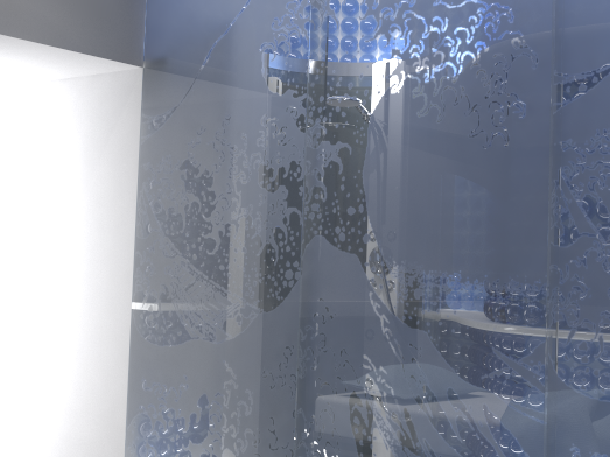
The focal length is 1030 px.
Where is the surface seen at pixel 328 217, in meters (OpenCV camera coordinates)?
(0.09, -0.04, 4.03)

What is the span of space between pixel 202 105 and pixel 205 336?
101 cm

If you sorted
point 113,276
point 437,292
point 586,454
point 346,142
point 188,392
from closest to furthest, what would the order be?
point 586,454, point 437,292, point 346,142, point 188,392, point 113,276

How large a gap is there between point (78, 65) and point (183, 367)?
1.51 m

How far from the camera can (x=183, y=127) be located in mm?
4602

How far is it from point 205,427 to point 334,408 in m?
0.72

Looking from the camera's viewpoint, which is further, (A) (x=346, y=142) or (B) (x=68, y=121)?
(B) (x=68, y=121)

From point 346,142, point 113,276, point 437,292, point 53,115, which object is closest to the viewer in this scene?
point 437,292

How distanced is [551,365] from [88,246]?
250 centimetres

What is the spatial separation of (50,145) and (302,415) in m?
2.10

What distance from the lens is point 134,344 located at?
15.5ft

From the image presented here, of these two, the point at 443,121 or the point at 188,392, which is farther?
the point at 188,392

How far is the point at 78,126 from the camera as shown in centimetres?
512

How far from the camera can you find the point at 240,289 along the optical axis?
433cm

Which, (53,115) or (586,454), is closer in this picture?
(586,454)

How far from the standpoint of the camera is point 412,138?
3.79 metres

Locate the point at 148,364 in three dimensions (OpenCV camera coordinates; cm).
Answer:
(-70, 61, 467)

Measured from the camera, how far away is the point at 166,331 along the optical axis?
461 cm

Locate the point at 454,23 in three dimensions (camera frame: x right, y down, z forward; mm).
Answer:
(536, -736, 3702)

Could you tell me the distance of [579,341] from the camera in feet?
10.9

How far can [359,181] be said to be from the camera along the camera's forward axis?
3.94m

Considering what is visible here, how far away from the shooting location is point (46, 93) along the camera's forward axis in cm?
531

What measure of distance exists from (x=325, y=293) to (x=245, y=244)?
491 mm
